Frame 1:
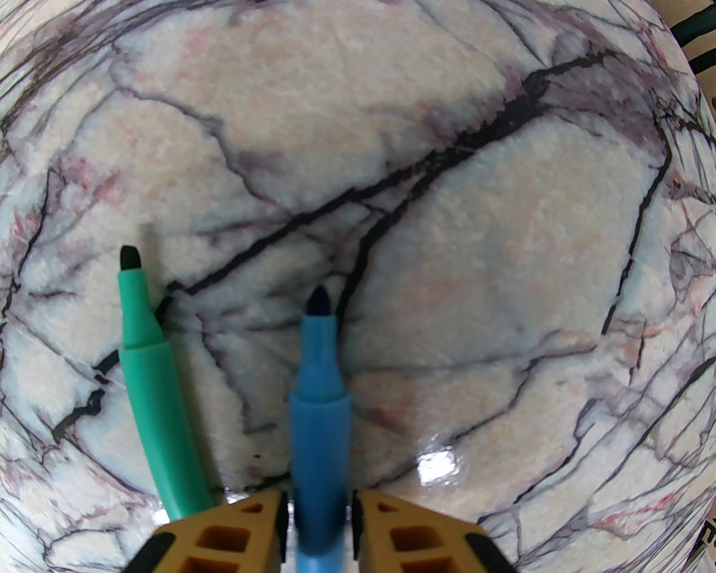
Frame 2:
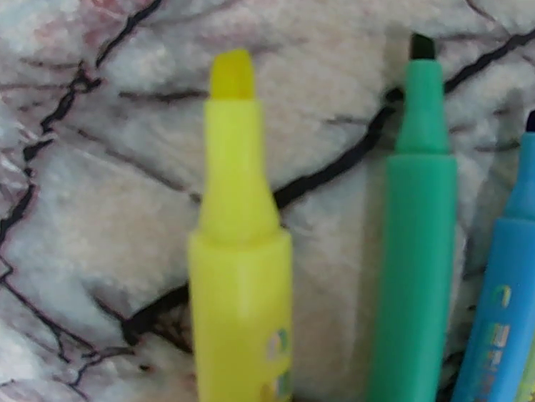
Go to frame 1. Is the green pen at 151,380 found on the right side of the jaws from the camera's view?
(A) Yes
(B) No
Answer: (B) No
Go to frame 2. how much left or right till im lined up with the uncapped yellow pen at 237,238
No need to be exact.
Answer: 4mm left
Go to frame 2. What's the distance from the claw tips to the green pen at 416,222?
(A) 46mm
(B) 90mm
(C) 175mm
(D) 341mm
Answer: (A) 46mm
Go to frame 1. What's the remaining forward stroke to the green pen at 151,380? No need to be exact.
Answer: 7mm
